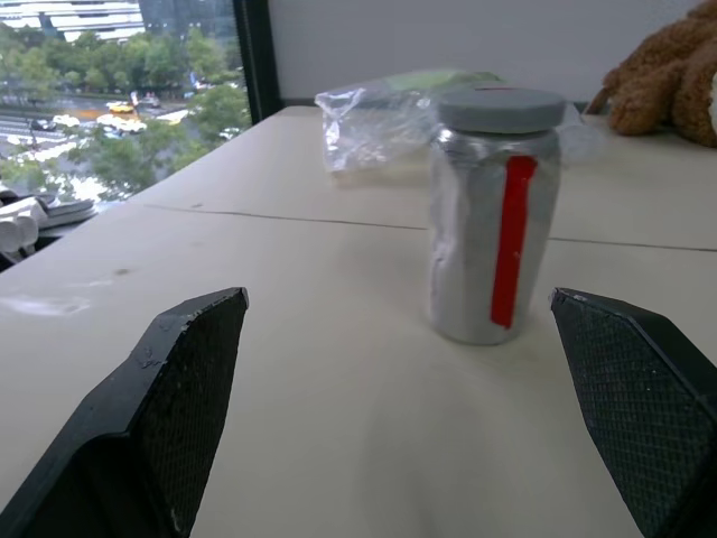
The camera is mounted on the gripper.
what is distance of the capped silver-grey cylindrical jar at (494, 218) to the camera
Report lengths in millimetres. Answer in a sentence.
Seen from the camera, the capped silver-grey cylindrical jar at (494, 218) lies at a depth of 175 mm.
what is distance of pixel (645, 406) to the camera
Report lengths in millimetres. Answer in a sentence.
Seen from the camera, pixel (645, 406) lies at a depth of 68 mm.
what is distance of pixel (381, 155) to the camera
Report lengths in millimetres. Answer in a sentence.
Seen from the camera, pixel (381, 155) lies at a depth of 384 mm.
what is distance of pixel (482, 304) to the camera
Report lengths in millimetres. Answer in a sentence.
Seen from the camera, pixel (482, 304) lies at a depth of 194 mm.
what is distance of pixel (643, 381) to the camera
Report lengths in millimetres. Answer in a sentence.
Seen from the camera, pixel (643, 381) lies at a depth of 69 mm.
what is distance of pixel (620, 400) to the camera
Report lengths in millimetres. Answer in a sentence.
Seen from the camera, pixel (620, 400) lies at a depth of 74 mm.
